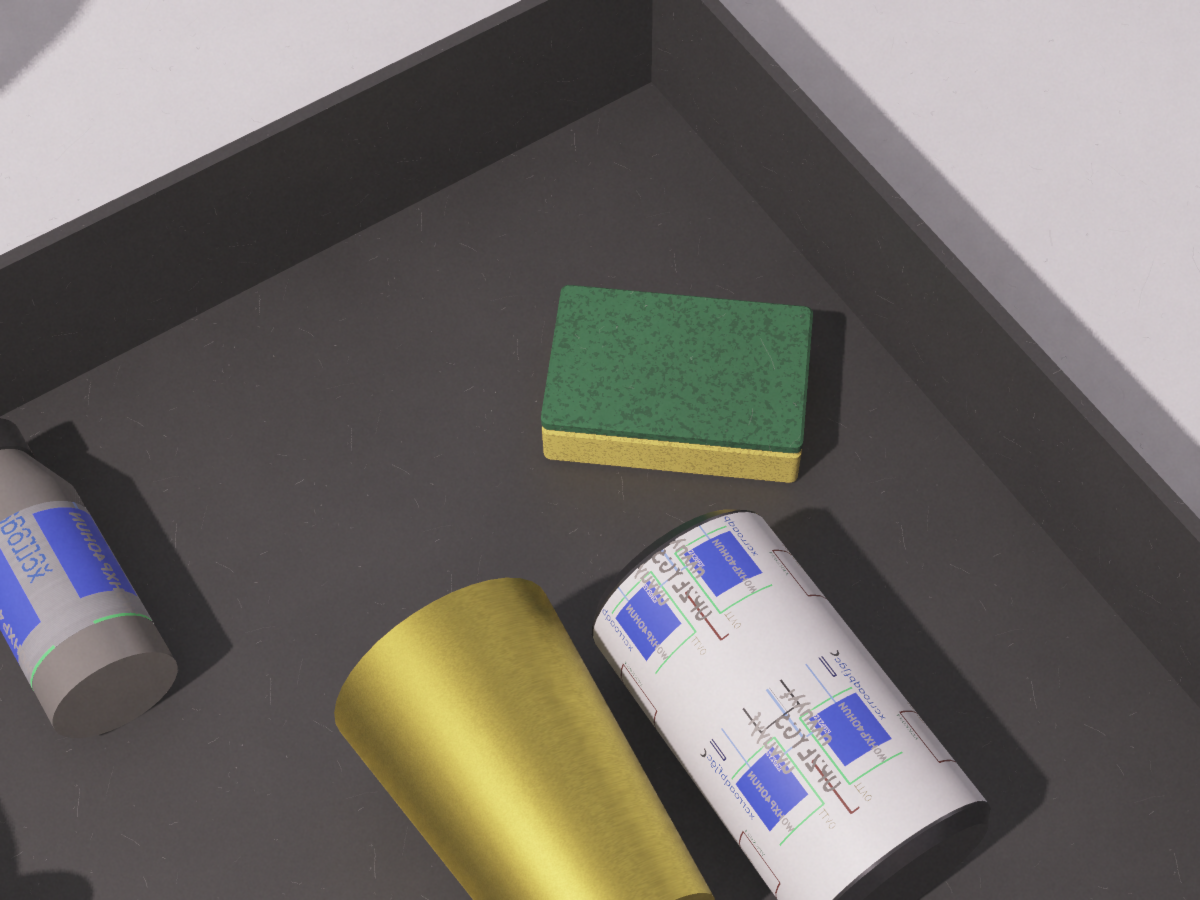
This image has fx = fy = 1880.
Would a ruler show the sponge as wider than 6 inches?
[a] Yes
[b] No
=> [b]
Straight-line distance, the can near (785, 717) to the sponge near (677, 383)?
[a] 6 inches
[b] 3 inches
[c] 9 inches
=> [a]
Before I go further, how long is the sponge?
[a] 2 inches
[b] 1 inch
[c] 3 inches
=> [c]
